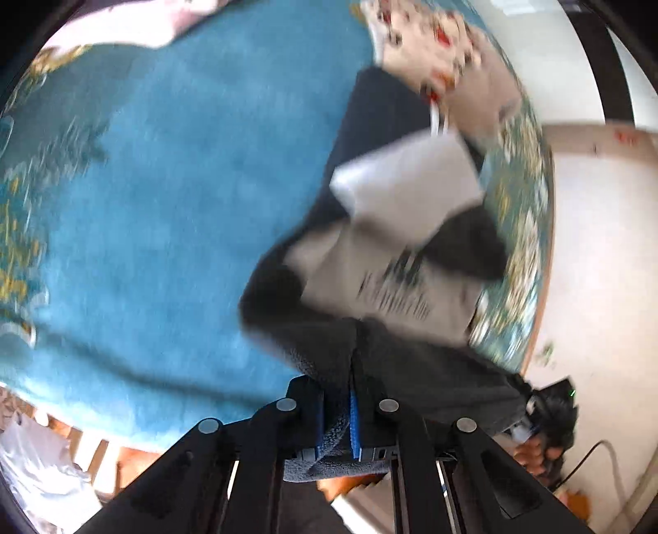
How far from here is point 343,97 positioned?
0.729 ft

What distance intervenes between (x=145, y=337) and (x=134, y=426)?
119mm

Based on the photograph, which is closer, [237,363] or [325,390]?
[325,390]

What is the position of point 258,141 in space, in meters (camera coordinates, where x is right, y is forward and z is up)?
(-0.063, 0.195, 0.125)

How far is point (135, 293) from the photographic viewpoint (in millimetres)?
173

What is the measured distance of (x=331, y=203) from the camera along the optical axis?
23.5 centimetres

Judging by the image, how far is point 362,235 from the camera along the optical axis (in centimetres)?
24.6

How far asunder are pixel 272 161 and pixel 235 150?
0.035 meters

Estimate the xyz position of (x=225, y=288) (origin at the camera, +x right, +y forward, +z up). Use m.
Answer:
(-0.091, 0.210, -0.006)

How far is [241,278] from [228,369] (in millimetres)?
93

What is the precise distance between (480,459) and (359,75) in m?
0.338

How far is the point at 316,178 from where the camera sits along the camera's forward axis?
229 mm

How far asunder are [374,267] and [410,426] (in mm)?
187

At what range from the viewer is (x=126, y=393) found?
17.8 centimetres

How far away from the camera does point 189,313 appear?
7.84 inches

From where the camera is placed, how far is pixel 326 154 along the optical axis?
22.8 cm

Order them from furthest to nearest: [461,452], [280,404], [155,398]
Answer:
[155,398] → [280,404] → [461,452]

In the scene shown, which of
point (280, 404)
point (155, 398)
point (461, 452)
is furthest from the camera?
point (155, 398)

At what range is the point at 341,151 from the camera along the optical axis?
22.4 centimetres

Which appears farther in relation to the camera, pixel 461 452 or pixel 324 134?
pixel 324 134

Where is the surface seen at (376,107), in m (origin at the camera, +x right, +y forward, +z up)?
(0.051, 0.227, 0.191)

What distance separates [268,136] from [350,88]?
0.396 feet
